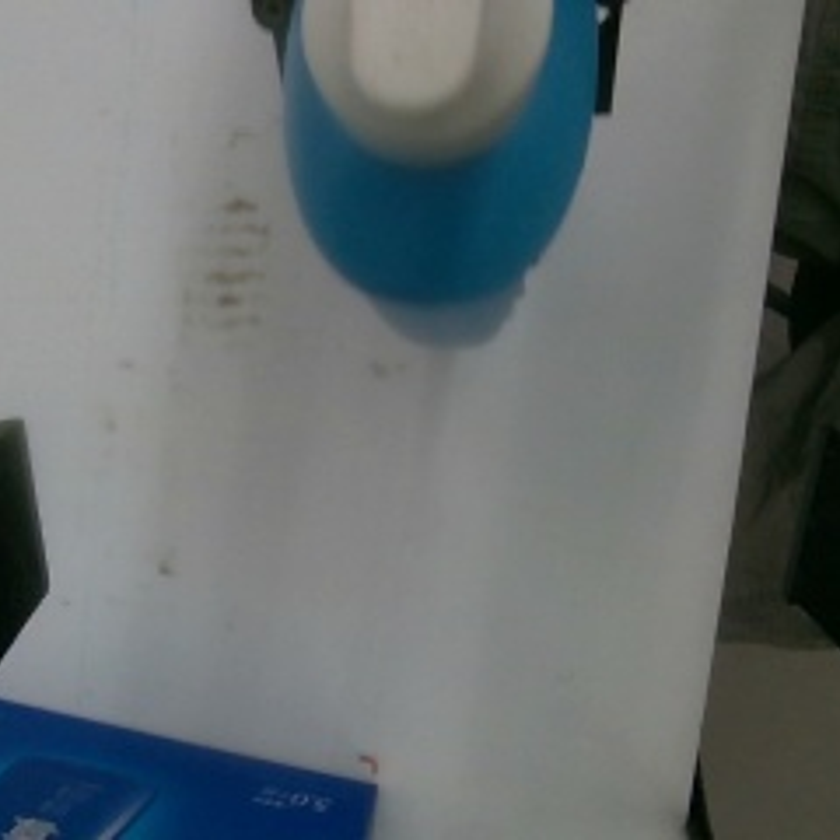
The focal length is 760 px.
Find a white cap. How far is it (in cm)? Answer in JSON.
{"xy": [425, 64], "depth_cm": 9.1}
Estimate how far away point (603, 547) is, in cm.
34.0
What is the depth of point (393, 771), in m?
0.360
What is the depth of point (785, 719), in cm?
92.2
